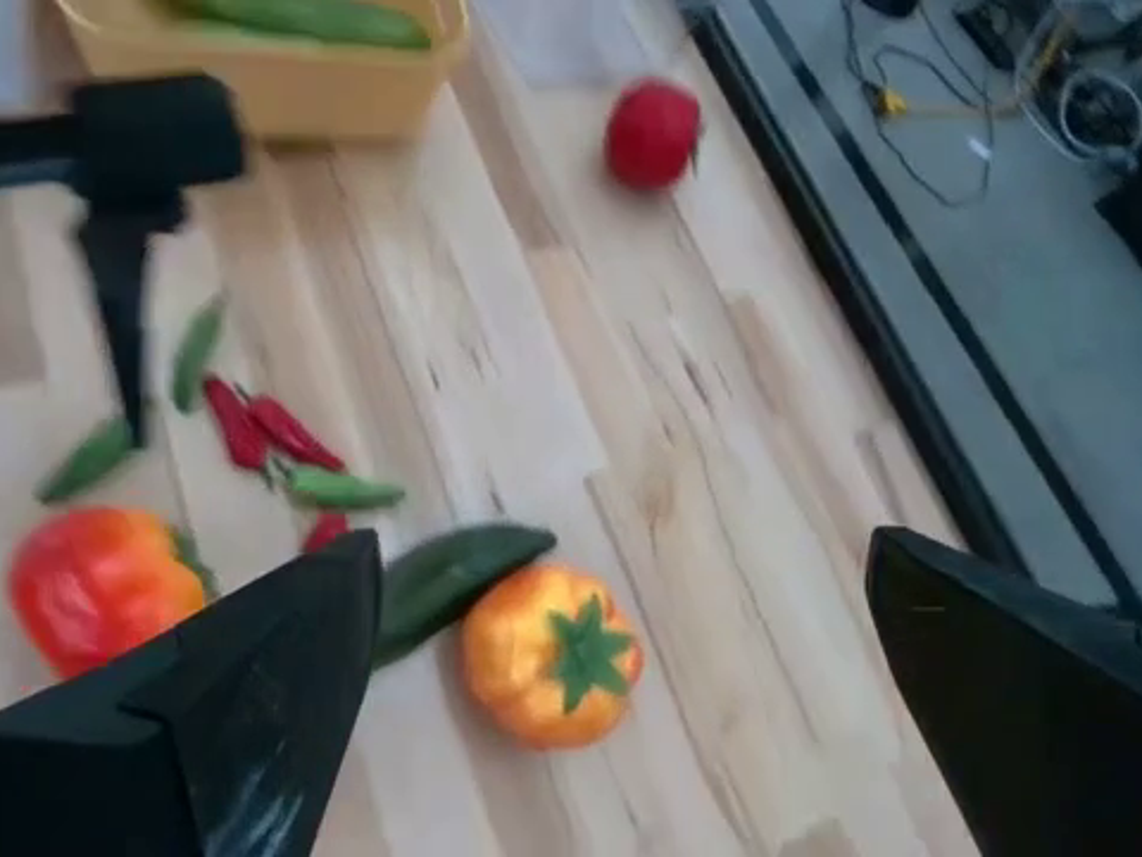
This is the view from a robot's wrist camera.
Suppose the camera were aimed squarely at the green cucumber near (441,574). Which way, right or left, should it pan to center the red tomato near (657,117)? right
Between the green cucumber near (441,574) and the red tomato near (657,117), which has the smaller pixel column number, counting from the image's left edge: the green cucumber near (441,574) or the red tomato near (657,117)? the green cucumber
